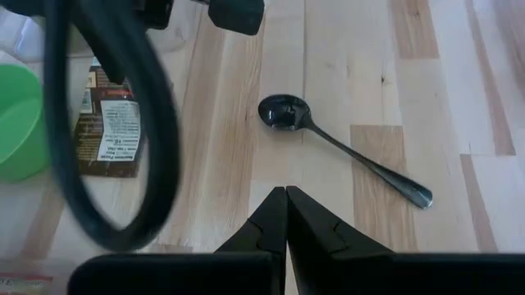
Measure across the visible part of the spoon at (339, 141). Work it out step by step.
True size ≈ 16.4 cm
Edges: (263, 100), (431, 191)
Size in pixels = √((431 − 263)² + (191 − 100)²) = 191 px
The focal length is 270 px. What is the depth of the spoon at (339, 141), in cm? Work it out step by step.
Distance from the camera = focal length × true size ÷ size in pixels = 270 × 16.4 ÷ 191 = 23.2 cm
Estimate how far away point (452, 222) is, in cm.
20.6
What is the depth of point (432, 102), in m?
0.244
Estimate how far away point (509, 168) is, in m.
0.216
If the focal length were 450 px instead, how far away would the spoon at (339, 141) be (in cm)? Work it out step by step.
Distance from the camera = focal length × true size ÷ size in pixels = 450 × 16.4 ÷ 191 = 38.6 cm
